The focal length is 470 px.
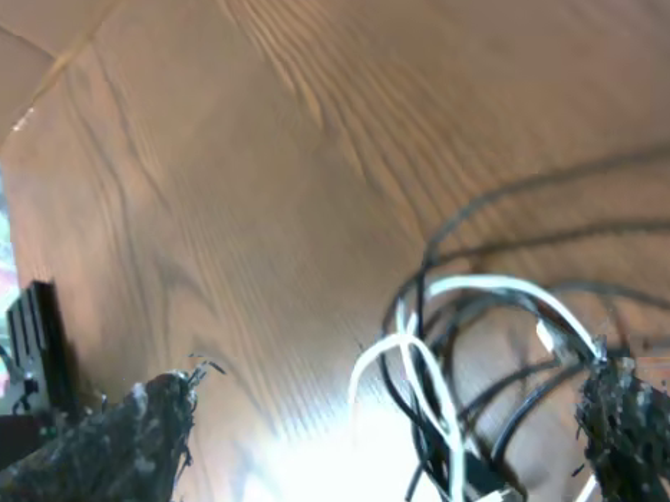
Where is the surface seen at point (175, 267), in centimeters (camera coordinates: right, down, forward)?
(-15.9, 1.6, 48.5)

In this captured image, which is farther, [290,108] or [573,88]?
[290,108]

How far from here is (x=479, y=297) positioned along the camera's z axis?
0.994ft

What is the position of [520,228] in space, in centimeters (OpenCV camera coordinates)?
(12.3, -1.5, 30.0)

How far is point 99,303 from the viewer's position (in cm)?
54.4

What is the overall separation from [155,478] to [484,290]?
0.827ft

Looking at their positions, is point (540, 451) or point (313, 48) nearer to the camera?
point (540, 451)

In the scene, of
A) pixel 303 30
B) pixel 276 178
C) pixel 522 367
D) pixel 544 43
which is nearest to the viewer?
pixel 522 367

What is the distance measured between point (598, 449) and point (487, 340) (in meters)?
0.212

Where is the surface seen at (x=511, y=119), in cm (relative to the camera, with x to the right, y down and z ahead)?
(12.7, -9.4, 32.3)

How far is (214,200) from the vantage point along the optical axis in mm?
481

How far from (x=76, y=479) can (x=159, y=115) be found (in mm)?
576

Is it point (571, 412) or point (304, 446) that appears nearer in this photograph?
point (571, 412)

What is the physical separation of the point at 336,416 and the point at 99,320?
0.327 metres

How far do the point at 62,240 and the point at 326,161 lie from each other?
41.1 cm

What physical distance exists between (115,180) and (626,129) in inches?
21.80

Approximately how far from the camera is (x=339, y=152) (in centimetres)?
40.5

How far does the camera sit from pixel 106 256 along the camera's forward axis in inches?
22.04

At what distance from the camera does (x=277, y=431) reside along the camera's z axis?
1.198 feet

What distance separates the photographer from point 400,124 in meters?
0.377

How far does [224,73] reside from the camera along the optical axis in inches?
20.88

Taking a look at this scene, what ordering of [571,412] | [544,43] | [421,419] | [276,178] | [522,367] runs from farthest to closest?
[276,178] → [544,43] → [421,419] → [522,367] → [571,412]

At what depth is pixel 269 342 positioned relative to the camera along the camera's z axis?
39.3 centimetres
